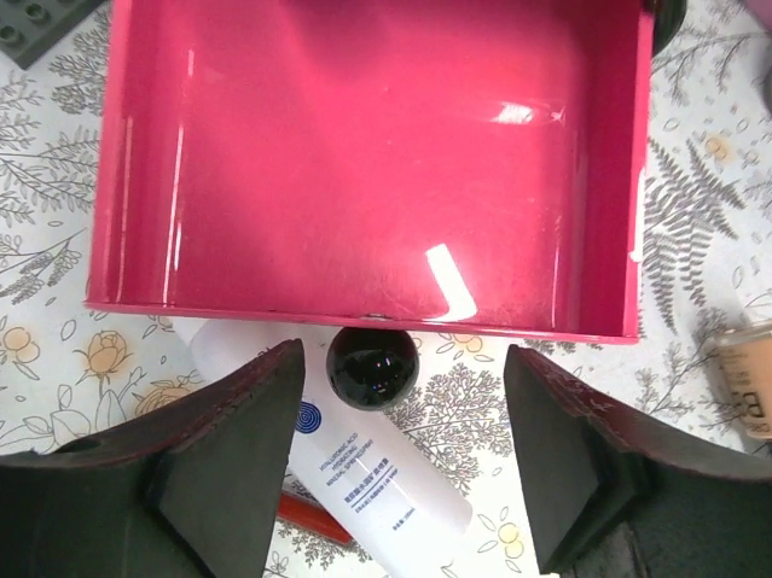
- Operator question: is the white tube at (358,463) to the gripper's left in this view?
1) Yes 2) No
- 1
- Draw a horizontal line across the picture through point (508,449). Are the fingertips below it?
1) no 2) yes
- 1
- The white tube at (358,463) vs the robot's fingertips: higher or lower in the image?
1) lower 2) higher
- 1
